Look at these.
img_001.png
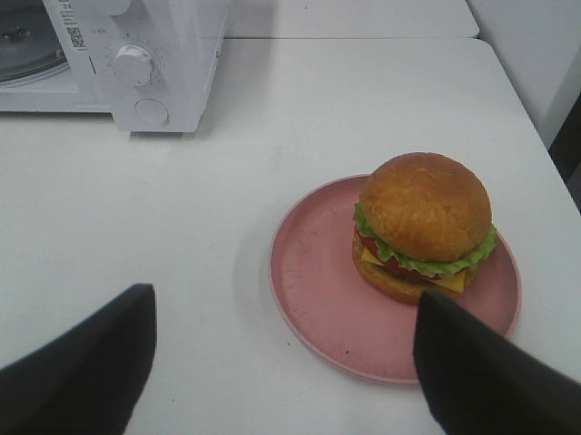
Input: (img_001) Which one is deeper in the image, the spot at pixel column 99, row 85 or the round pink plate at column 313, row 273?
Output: spot at pixel column 99, row 85
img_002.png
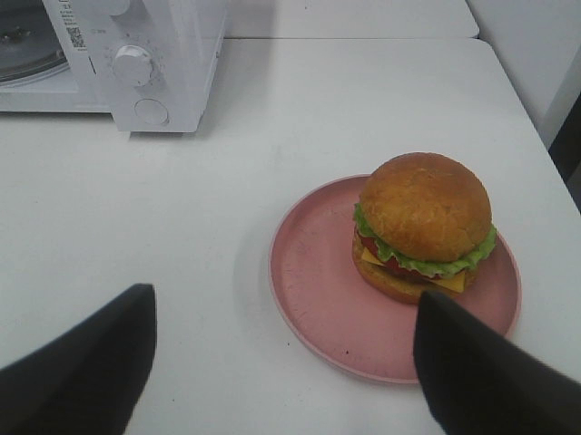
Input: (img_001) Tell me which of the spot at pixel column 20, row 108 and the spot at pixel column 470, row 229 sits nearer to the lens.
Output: spot at pixel column 470, row 229
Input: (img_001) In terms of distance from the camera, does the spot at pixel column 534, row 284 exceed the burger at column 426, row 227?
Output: yes
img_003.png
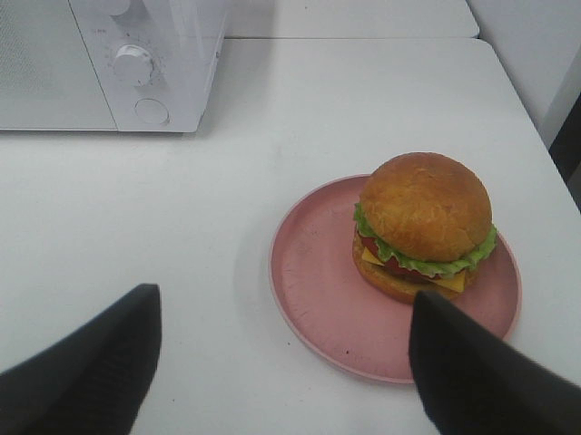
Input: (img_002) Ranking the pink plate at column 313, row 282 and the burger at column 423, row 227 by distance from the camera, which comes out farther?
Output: pink plate
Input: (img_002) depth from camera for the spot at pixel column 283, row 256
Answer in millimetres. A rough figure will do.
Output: 404
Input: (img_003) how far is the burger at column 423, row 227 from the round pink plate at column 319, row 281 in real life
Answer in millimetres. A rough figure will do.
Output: 109
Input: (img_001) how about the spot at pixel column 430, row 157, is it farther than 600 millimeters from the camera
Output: no
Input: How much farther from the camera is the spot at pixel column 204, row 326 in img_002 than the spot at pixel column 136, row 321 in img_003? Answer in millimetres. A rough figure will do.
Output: 279
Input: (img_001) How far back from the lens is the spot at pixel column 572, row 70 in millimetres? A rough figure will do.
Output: 505
